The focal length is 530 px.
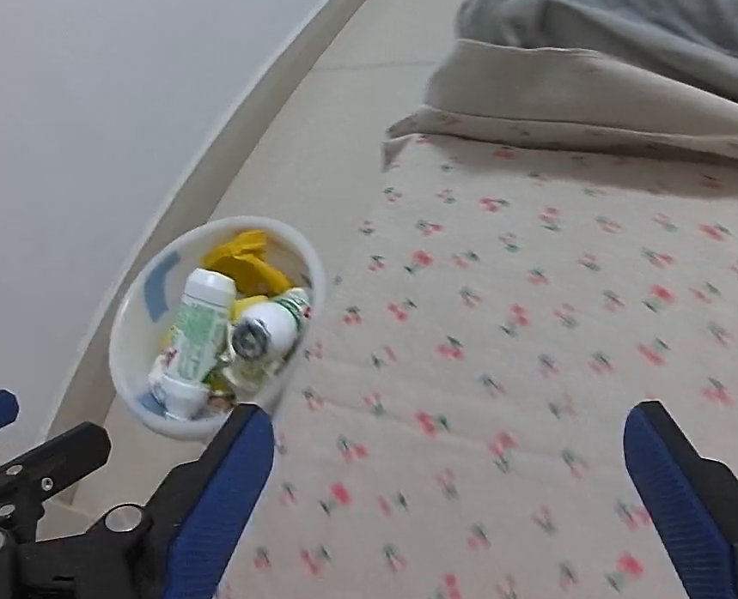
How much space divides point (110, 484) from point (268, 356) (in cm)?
54.9

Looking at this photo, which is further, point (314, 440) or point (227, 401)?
point (227, 401)

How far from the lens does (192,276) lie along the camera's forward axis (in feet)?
1.24

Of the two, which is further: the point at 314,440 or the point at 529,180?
the point at 529,180

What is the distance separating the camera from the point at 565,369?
27.3 cm

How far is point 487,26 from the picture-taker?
0.32m

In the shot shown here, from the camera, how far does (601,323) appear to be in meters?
0.28

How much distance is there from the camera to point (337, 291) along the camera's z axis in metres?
0.34

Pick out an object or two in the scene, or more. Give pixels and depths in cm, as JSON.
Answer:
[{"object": "floral bed cover", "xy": [661, 352], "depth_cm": 26.0}]

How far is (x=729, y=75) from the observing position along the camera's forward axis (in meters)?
0.27

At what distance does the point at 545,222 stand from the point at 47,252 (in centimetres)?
67.0

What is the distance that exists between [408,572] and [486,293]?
0.552 feet

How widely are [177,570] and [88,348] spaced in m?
0.78

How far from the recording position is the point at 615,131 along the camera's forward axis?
31.4 cm

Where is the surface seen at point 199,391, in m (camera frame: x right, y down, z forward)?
(-0.126, 0.068, 0.375)

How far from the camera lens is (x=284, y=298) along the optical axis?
0.37 m

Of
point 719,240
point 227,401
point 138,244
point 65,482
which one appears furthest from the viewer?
point 138,244

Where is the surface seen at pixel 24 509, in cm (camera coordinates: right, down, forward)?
(-10.6, 6.3, 12.6)
